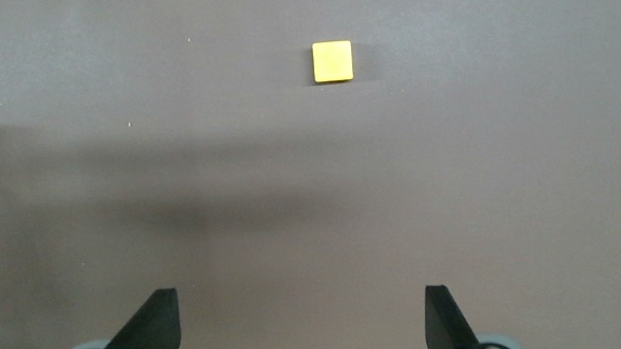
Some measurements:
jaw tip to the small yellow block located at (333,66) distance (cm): 42.0
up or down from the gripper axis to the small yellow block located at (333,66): up
